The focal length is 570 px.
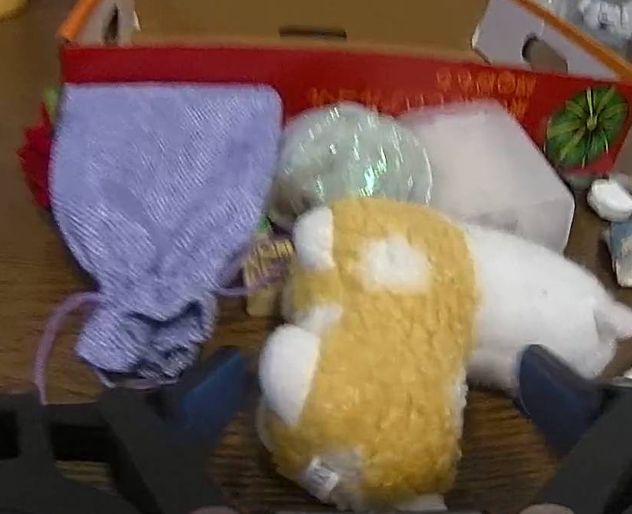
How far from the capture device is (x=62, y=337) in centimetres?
19.7

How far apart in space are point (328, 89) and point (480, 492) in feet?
0.62

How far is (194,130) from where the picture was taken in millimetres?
225

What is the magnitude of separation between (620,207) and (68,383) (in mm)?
288

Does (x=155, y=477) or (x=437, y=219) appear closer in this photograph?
(x=155, y=477)

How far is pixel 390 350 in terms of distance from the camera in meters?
0.14

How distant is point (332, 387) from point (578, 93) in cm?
24.4

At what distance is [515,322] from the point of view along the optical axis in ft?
0.57

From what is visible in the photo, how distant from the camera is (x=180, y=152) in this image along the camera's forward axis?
0.21 meters

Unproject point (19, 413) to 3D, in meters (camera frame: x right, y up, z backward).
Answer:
(-0.051, -0.027, -0.086)

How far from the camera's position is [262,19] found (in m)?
0.45

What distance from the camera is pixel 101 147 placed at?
7.97 inches

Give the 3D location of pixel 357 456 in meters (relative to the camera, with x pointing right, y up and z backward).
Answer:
(0.009, -0.047, -0.129)

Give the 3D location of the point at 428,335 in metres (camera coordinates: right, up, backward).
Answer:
(0.030, -0.021, -0.150)

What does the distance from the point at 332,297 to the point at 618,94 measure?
0.24 metres

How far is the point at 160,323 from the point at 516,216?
14.7 centimetres

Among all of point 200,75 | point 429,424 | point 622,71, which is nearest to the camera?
point 429,424

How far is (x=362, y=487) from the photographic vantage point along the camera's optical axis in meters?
0.13

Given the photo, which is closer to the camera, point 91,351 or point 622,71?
point 91,351

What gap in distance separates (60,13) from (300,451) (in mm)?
500

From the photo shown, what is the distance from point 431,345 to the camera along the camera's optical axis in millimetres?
149

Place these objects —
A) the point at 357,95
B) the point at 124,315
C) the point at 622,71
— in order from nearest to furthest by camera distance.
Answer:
the point at 124,315, the point at 357,95, the point at 622,71

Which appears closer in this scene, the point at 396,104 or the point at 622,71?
the point at 396,104
